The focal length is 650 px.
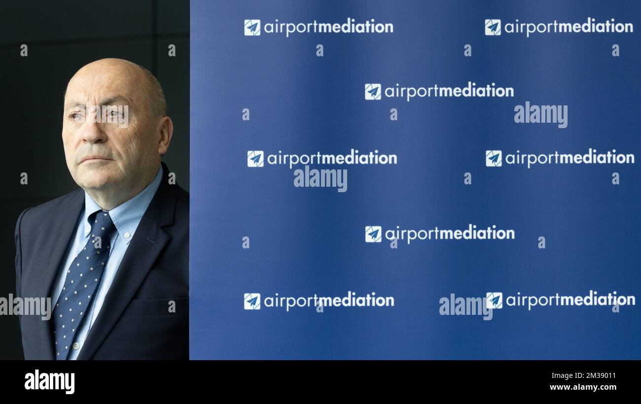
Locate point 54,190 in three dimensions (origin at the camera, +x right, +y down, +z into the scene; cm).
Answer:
(-136, -6, 330)

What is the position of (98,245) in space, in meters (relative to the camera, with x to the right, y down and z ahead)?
(-1.11, 0.22, 3.23)

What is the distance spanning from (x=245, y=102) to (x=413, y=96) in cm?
84

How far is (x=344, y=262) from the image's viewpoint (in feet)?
10.5

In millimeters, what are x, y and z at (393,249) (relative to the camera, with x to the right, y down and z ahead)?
(363, 236, 3211)

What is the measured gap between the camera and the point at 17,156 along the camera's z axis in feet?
10.9

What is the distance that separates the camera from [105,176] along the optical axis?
3.21 m

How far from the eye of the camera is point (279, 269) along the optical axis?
3.20m

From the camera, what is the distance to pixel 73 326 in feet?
10.5

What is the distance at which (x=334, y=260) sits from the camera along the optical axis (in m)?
3.21

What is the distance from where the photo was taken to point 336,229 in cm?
322

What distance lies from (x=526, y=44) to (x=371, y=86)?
2.65ft

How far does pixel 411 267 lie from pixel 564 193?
0.84m

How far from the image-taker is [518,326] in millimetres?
3201

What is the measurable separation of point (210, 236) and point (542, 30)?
1953 millimetres

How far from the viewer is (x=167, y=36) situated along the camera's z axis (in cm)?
327

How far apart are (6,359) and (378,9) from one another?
2583 mm

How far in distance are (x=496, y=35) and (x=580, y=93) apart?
508 mm
